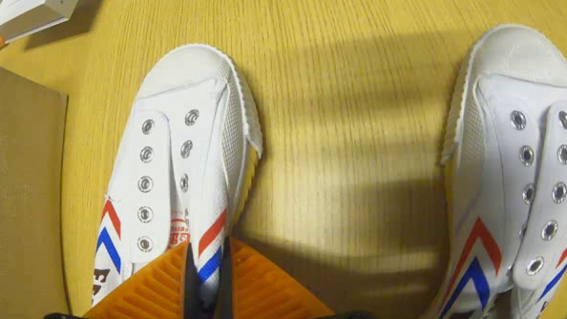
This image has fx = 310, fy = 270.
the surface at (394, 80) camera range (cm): 18
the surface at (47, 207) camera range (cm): 21
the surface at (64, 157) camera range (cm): 24
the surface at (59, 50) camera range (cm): 28
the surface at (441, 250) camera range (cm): 16
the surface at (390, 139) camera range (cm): 18
